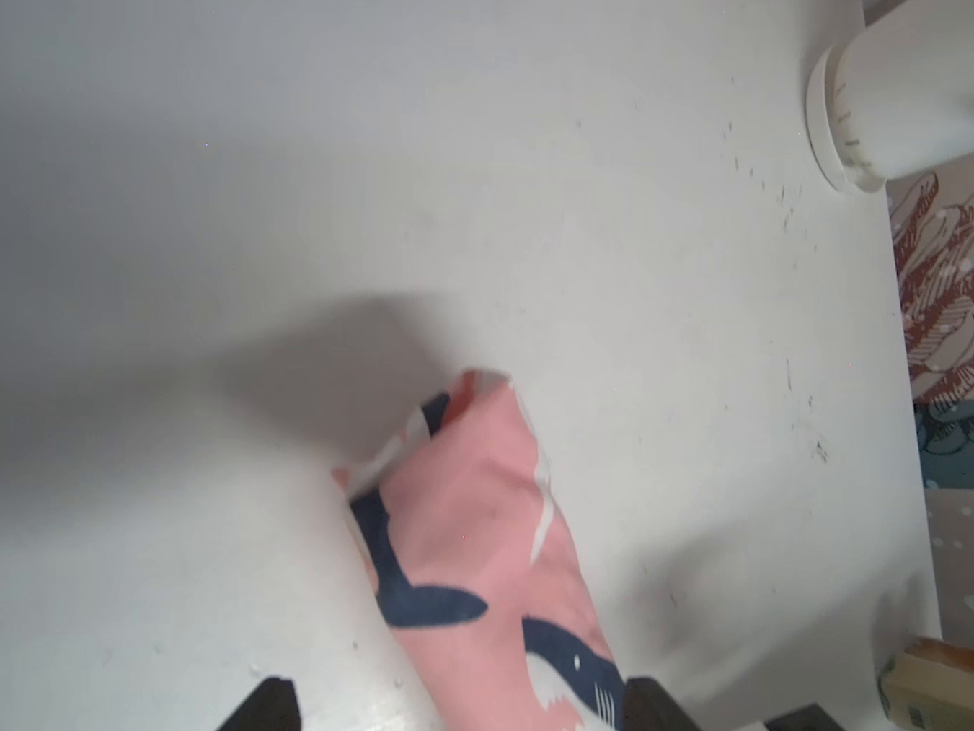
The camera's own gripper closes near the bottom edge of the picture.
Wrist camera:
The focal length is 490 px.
From the camera, how far is the pink shark-print shorts seen at x=459, y=530? A rough figure will do. Tell me briefly. Roughly 15 cm from the viewpoint.
